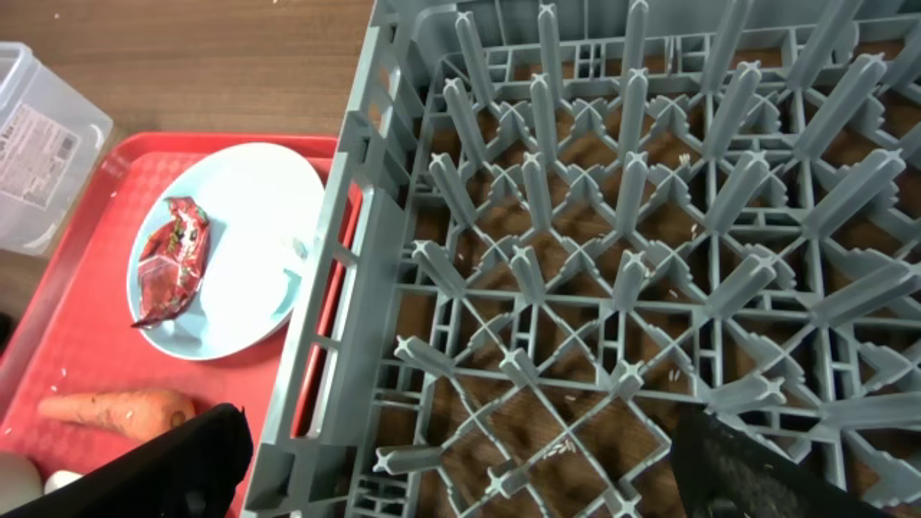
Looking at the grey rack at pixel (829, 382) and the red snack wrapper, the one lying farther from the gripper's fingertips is the red snack wrapper.
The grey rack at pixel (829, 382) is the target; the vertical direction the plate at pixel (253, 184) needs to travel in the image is down.
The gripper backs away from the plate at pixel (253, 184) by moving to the right.
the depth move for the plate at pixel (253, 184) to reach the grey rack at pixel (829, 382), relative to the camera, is closer
